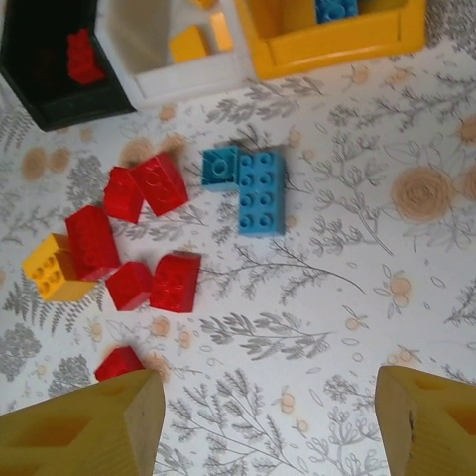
Is the small red plastic brick seen at <121, 362> sitting left or right of the fingertips?
left

how far in front of the tool tip is the blue brick seen at <263, 169>, along the approach
[inches]
8.7

How far ahead of the fingertips is the small red plastic brick seen at <121, 362>, measured along the gripper's pointing direction? [inches]
7.1

